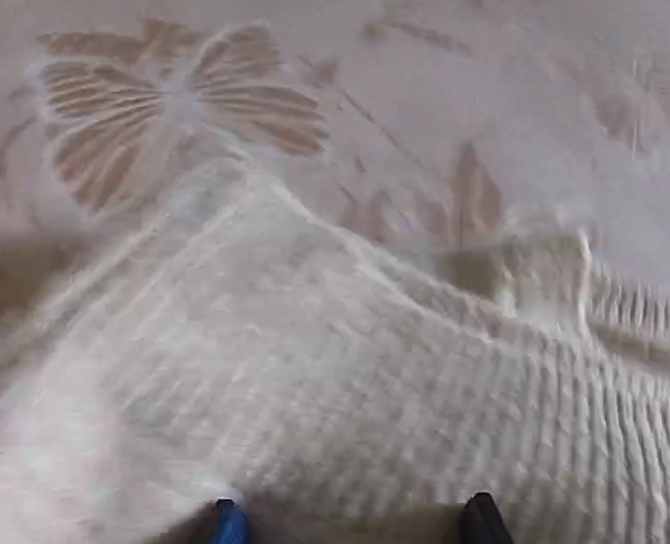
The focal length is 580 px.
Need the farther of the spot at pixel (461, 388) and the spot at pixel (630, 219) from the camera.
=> The spot at pixel (630, 219)
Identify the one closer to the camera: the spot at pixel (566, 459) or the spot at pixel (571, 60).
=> The spot at pixel (566, 459)
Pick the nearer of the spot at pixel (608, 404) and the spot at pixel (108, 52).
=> The spot at pixel (608, 404)
